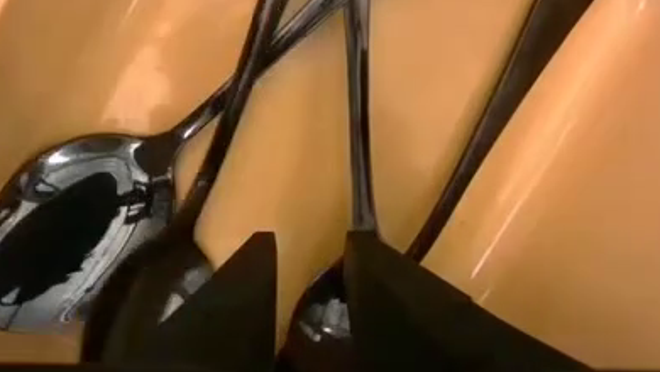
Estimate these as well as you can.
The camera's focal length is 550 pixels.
Has the black spoon at pixel (354, 136) got more than 10 centimetres of space between it and the camera? yes
Has point (127, 53) got more than 25 centimetres of space between it and the camera? no
Has point (476, 249) got more than 7 centimetres of space between it and the camera? yes
